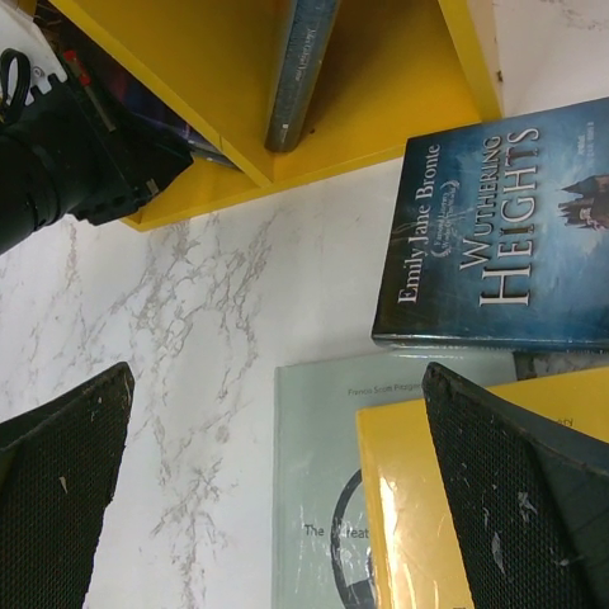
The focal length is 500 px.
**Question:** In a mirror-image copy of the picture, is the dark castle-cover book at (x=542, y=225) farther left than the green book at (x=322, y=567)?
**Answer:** yes

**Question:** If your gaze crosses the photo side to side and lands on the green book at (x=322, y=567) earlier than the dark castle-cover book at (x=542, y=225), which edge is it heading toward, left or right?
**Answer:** right

